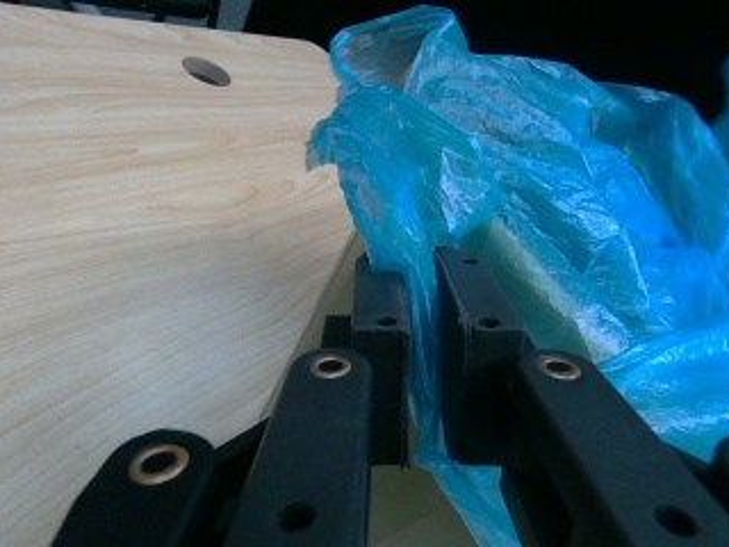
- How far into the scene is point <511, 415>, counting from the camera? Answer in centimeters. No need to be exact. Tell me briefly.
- The z-distance from the camera to point <511, 415> is 8 cm.
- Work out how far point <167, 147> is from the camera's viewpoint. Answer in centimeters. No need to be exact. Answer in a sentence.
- The distance from the camera to point <167, 147> comes out to 39 cm.
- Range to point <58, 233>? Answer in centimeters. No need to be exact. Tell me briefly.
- The camera is separated from point <58, 233> by 29 cm.
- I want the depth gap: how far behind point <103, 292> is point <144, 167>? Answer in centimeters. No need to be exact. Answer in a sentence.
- Behind point <103, 292>, at a greater camera distance, sits point <144, 167>, by 8 cm.
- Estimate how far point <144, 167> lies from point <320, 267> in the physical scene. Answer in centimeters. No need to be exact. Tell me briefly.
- The distance separating point <320, 267> and point <144, 167> is roughly 15 cm.
